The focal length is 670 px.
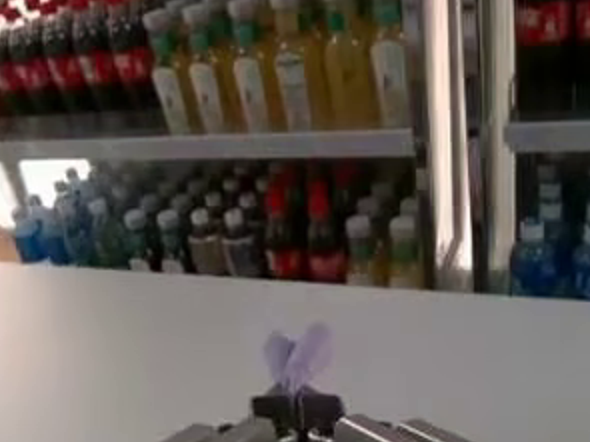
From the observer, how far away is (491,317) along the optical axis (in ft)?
1.282

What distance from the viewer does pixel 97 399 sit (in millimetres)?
388

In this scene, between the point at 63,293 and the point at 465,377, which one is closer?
the point at 465,377

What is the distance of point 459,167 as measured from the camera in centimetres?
80.1

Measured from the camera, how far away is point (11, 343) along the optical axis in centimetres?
46.1

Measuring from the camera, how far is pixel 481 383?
34.3 centimetres

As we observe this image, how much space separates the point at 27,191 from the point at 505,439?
2125 millimetres

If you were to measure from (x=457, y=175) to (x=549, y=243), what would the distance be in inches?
8.37

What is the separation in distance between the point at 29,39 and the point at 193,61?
319 millimetres

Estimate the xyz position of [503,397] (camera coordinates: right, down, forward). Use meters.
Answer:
(0.105, 0.089, 0.332)

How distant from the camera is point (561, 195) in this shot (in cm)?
98.4

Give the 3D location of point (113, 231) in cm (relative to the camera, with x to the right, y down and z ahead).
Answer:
(-33.8, 1.9, 122.5)

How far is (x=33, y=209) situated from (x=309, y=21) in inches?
28.56

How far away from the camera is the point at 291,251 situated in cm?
106.1

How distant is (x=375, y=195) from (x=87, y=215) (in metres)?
0.555

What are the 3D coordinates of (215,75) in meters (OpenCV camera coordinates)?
(-0.120, -0.217, 1.004)

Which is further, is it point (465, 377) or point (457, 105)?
point (457, 105)

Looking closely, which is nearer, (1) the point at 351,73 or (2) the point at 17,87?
(1) the point at 351,73

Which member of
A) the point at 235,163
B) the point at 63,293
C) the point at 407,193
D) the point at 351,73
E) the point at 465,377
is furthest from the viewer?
the point at 235,163

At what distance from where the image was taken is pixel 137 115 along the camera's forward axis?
43.87 inches

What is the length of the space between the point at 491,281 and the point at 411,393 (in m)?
0.632

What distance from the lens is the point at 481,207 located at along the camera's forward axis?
897mm

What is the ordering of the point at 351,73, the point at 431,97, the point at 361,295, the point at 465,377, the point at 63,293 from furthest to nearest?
the point at 351,73, the point at 431,97, the point at 63,293, the point at 361,295, the point at 465,377
